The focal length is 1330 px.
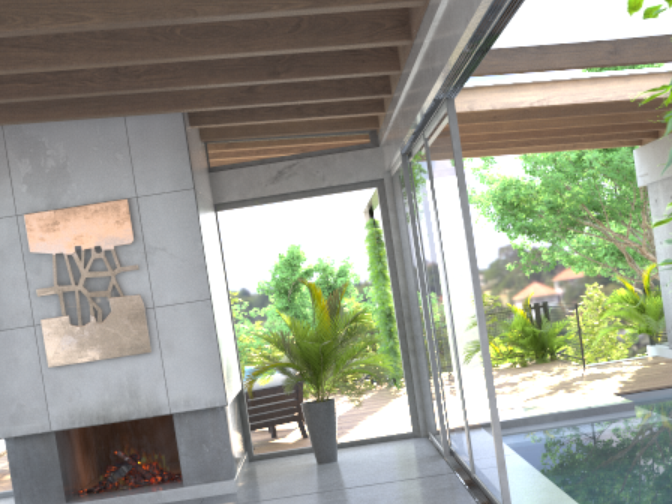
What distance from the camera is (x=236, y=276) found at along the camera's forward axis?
1372 centimetres

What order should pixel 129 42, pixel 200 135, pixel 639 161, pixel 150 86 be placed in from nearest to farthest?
1. pixel 129 42
2. pixel 150 86
3. pixel 200 135
4. pixel 639 161

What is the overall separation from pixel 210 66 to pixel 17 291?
3045 mm

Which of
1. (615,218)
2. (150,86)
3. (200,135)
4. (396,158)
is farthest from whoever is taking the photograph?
(615,218)

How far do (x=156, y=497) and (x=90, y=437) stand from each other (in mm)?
2042

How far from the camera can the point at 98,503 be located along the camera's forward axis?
11503 millimetres

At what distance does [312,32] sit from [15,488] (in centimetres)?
531

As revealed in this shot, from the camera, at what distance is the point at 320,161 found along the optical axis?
13.7m

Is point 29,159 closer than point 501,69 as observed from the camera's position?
Yes

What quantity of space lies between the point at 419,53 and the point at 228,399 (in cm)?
443

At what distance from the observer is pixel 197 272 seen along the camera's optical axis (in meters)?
11.6

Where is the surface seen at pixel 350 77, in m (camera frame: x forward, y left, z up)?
(9.97, -0.10, 1.28)

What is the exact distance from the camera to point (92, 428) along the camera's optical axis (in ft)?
44.2

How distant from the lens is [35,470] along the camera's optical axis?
1163 cm

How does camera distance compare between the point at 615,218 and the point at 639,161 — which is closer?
the point at 639,161

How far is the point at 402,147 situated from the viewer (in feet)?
37.5

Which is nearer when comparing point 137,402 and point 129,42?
point 129,42

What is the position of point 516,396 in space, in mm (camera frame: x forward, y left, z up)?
(16040, -2178, -1748)

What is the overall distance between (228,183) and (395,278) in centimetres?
196

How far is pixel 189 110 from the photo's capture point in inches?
435

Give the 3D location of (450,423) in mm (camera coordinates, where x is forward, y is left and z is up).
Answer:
(11780, -1019, -1527)

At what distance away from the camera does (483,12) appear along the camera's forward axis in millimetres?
5950

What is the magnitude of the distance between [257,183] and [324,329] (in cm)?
199
